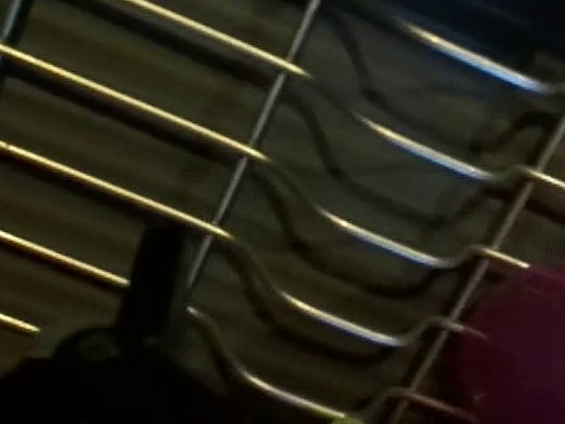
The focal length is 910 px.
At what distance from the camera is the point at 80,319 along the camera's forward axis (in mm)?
332

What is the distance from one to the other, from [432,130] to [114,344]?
0.220 m

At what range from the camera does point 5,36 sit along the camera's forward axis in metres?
0.292

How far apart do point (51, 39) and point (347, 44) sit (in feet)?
0.322

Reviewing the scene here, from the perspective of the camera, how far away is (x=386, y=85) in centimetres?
31.2

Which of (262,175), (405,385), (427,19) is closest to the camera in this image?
(427,19)

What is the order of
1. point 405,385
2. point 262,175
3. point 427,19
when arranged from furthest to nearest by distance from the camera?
point 405,385, point 262,175, point 427,19

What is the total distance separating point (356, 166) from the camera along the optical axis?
0.323m

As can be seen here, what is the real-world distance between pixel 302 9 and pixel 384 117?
1.90 inches

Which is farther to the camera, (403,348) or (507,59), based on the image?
(403,348)

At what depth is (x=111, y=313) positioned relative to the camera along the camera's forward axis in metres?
0.336

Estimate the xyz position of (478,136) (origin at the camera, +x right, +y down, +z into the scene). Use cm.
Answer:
(6.8, -2.7, 32.0)

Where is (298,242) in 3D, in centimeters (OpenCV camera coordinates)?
(0.6, 1.1, 33.3)

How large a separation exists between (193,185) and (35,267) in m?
0.065

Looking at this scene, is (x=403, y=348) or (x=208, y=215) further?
(x=403, y=348)

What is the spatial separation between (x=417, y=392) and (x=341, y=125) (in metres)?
0.105

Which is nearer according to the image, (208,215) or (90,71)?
(90,71)

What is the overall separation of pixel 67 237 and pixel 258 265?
6.9 centimetres

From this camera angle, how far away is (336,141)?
319mm

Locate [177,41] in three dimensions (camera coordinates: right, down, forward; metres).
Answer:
(-0.035, -0.057, 0.300)

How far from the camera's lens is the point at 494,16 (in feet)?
0.981

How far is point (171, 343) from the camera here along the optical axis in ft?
0.428

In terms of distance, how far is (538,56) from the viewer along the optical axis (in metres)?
0.305
